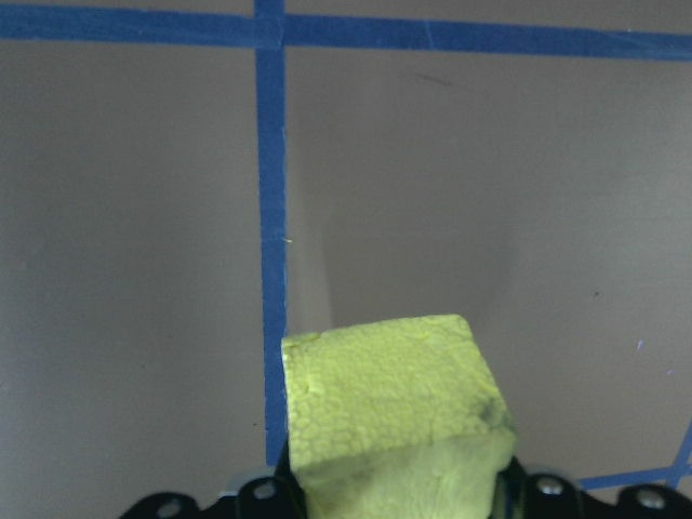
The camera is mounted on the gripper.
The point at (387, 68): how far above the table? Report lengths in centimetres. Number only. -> 0.0
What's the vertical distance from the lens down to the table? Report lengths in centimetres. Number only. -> 19.1
